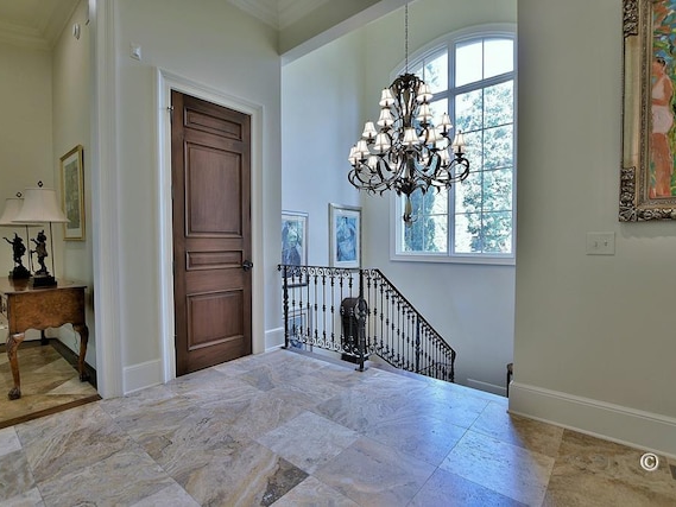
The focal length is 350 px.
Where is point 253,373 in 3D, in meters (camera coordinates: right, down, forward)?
(-0.74, 1.05, 3.04)

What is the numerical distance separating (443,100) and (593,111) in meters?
4.57

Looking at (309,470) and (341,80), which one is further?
(341,80)

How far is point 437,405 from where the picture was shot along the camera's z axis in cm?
244

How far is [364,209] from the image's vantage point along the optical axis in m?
6.99

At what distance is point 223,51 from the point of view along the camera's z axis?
3.21 meters

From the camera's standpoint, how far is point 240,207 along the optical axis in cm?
339

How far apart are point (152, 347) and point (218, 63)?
2.54m

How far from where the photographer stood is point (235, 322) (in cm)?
339

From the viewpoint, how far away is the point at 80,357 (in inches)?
110

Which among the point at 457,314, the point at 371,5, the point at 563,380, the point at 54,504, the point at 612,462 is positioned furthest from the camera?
the point at 457,314

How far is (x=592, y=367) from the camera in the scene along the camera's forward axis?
6.98 feet

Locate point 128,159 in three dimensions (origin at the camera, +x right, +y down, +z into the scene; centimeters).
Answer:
(-157, -70, 259)

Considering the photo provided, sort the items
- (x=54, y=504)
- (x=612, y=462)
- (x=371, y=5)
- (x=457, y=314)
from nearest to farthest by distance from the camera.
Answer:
(x=54, y=504)
(x=612, y=462)
(x=371, y=5)
(x=457, y=314)

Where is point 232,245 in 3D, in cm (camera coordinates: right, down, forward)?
(-102, -8, 334)

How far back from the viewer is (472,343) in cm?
578

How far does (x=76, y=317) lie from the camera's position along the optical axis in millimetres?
2752

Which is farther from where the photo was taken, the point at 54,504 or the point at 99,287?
the point at 99,287

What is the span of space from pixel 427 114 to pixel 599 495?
9.99ft

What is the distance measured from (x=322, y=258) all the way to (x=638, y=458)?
14.9 ft

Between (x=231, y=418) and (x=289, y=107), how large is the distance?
4.52m

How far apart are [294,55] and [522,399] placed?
382cm

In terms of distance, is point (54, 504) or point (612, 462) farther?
point (612, 462)
